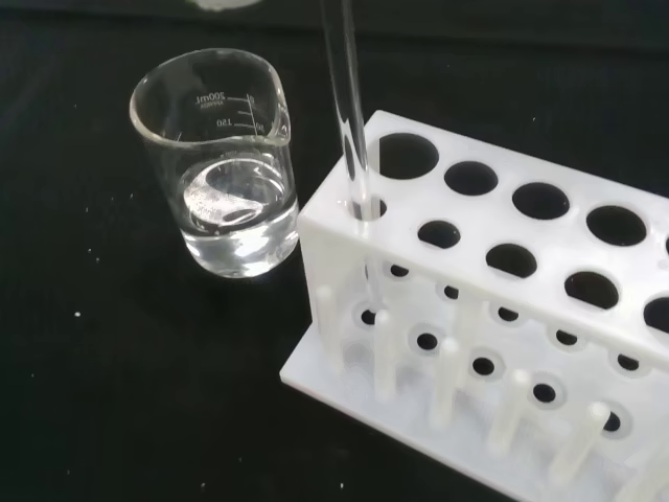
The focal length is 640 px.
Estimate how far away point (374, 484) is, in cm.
27.3
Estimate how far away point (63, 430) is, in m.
0.298
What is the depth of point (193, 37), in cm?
47.8
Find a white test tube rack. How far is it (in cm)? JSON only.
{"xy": [524, 304], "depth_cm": 22.3}
